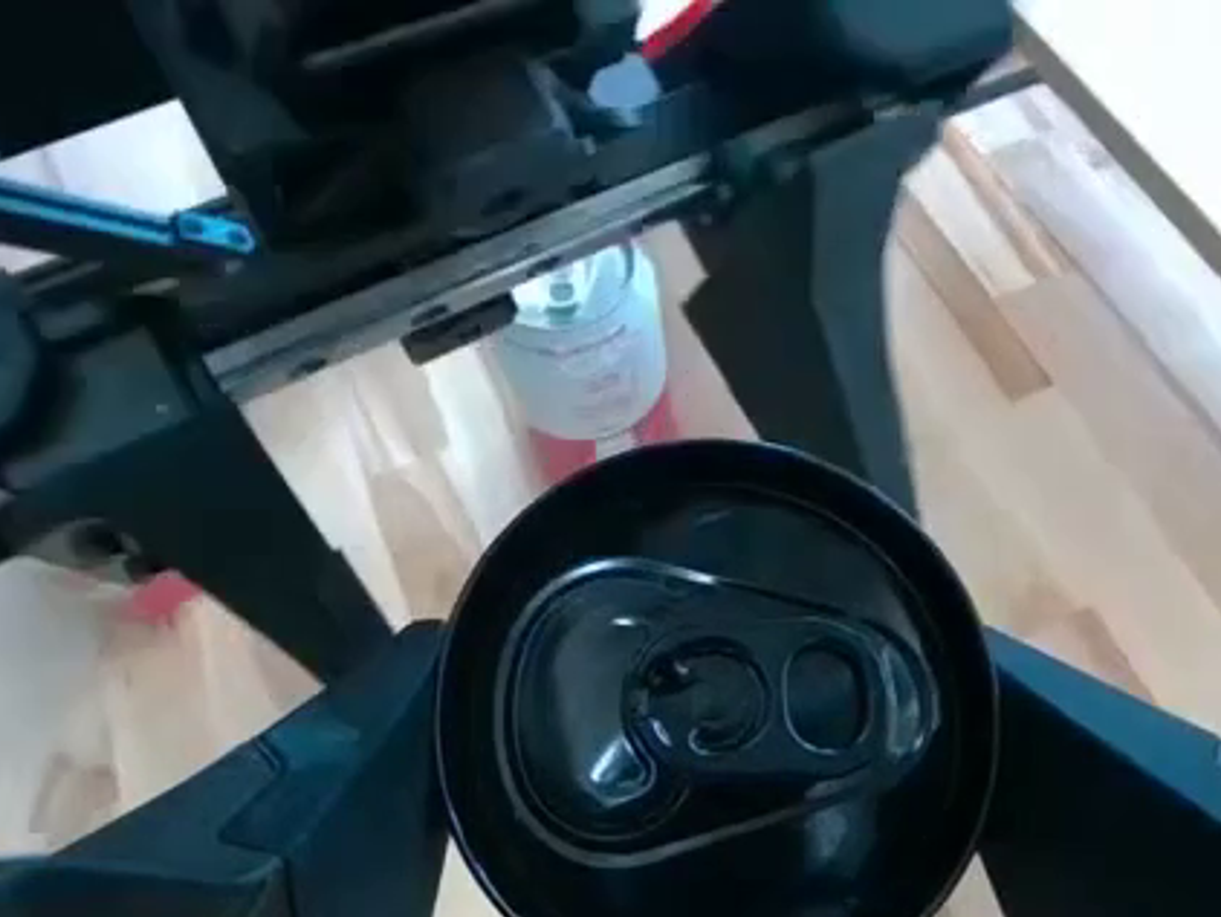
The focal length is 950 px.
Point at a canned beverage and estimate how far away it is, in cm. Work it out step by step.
Pixel: (580, 348)
Edges: (509, 390), (664, 334)
Apparent span = √((664 - 509)² + (390 - 334)²) = 165 px
Physical span ≈ 6.1 cm
Distance from the camera = focal length × physical span / apparent span = 950 × 6.1 / 165 = 35.1 cm
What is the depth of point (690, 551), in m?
0.10
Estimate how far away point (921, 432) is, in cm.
42.6
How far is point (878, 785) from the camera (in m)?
0.09
